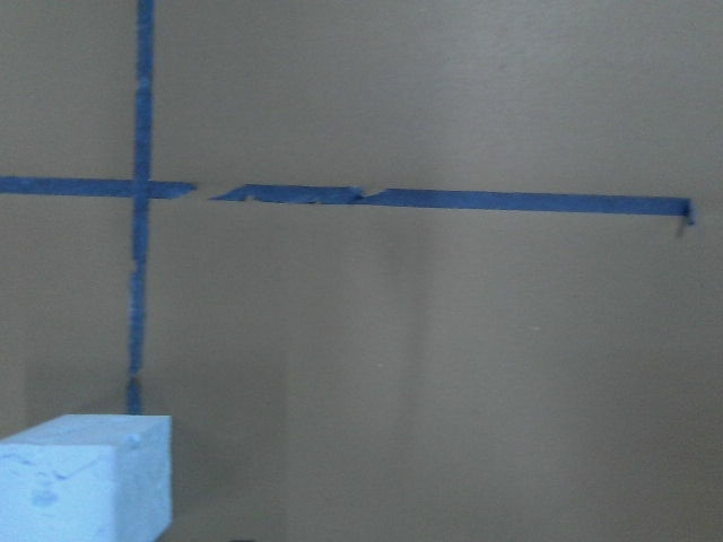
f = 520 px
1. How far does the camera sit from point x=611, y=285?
0.291 meters
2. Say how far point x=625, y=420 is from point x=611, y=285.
0.076 meters
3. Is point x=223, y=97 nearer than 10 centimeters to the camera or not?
No
